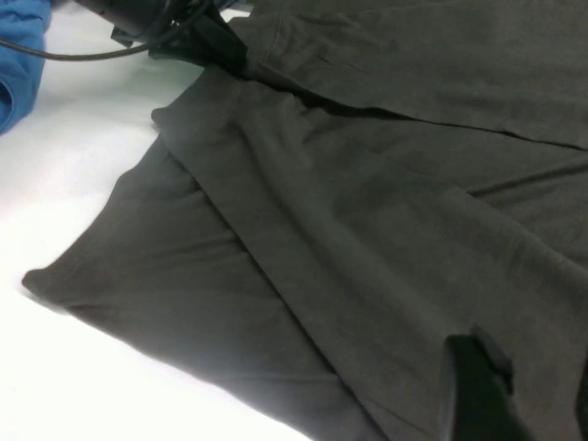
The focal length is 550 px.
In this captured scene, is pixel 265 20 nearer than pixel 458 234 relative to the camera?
No

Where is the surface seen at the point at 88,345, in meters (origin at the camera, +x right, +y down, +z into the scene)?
(-0.161, 0.098, 0.448)

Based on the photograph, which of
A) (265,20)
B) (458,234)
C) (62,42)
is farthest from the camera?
(62,42)

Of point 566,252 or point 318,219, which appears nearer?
point 566,252

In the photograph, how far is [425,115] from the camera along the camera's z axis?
1.519ft

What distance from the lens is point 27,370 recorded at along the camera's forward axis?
1.487 feet

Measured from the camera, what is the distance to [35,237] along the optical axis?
53.4cm

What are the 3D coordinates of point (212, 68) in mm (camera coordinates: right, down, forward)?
(-80, -151, 560)

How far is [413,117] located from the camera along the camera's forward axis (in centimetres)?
46.5

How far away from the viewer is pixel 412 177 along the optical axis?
0.435 meters

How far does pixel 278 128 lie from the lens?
0.499 m

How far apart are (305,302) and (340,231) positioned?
6.3 centimetres

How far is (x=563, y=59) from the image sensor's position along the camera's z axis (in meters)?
0.454

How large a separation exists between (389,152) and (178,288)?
203 millimetres

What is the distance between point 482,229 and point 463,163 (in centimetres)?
6.1

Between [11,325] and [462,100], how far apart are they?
0.423 metres

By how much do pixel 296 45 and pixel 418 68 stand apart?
128 mm

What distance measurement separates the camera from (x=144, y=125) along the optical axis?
1.873 feet

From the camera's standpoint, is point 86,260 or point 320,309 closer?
point 320,309

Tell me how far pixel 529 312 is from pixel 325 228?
15.9 cm

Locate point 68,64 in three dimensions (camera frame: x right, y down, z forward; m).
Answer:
(-0.259, -0.180, 0.664)

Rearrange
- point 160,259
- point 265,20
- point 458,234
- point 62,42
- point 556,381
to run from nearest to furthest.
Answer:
point 556,381 < point 458,234 < point 160,259 < point 265,20 < point 62,42

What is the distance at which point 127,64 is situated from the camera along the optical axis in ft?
2.064
